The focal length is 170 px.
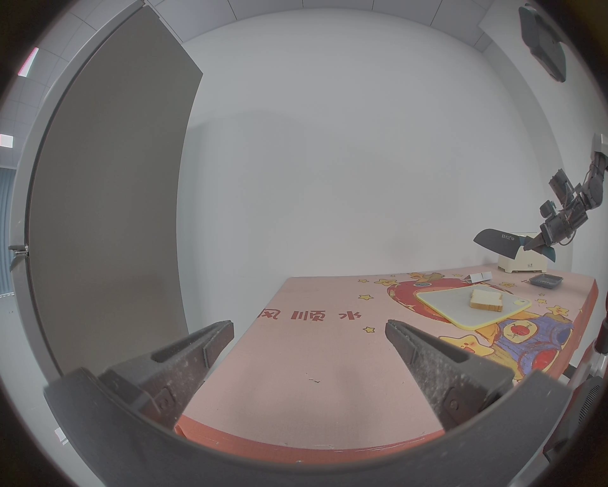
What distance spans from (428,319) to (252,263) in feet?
1.976

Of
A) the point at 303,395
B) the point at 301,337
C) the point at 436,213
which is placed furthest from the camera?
the point at 436,213

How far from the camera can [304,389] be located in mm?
136

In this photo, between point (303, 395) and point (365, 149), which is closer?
point (303, 395)

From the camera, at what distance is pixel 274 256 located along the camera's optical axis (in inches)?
25.51

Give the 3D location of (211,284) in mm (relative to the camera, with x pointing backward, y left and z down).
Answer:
(-666, 414, 184)

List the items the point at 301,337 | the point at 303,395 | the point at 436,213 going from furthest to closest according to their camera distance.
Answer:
the point at 436,213, the point at 301,337, the point at 303,395

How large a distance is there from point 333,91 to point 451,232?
0.858 metres

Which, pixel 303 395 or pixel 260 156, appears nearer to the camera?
pixel 303 395

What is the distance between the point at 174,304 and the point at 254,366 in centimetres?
50.6

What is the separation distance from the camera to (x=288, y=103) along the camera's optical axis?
2.044ft

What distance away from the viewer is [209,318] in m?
0.670

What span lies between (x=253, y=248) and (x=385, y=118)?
0.834 m

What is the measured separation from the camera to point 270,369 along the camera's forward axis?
166 mm

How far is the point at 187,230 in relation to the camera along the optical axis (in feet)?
2.181

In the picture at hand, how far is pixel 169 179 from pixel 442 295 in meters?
0.915

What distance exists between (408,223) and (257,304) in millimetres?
711

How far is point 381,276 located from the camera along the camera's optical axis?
0.585 metres

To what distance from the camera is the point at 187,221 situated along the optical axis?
664 millimetres

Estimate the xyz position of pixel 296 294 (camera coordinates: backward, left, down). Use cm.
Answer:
(-44.3, 2.2, 14.0)

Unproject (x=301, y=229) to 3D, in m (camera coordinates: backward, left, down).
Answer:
(-0.641, 0.013, -0.051)

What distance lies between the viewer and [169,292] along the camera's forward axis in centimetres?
46.1
